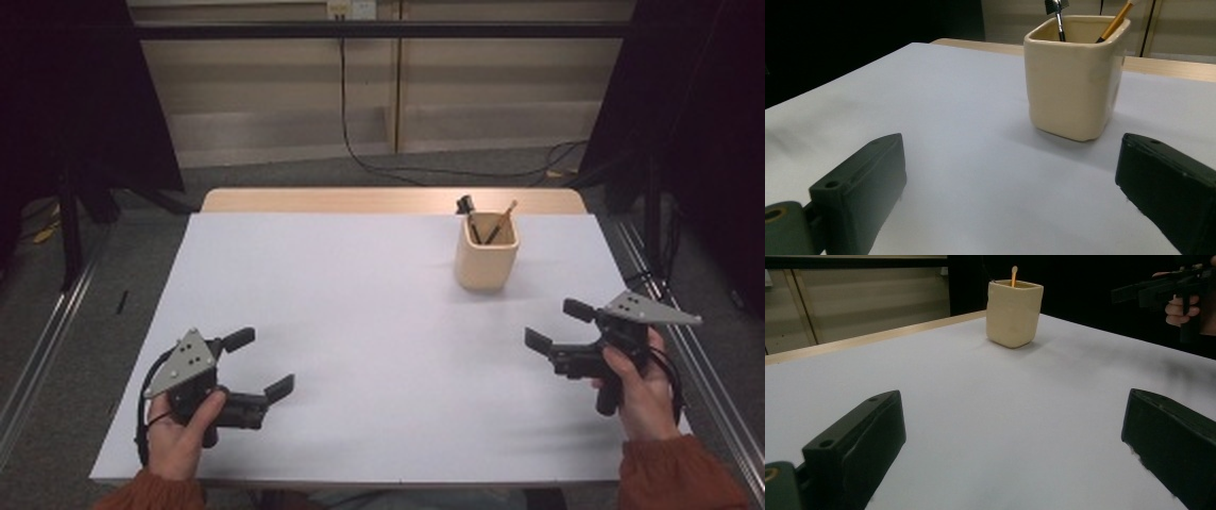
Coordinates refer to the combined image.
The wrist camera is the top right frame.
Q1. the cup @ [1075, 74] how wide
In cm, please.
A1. 9.1 cm

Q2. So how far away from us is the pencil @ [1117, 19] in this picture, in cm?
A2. 21.5 cm

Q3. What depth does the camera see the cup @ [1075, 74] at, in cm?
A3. 20.0 cm

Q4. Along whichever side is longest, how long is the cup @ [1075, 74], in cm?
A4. 12.9 cm

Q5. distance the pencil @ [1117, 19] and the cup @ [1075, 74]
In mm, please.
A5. 74 mm

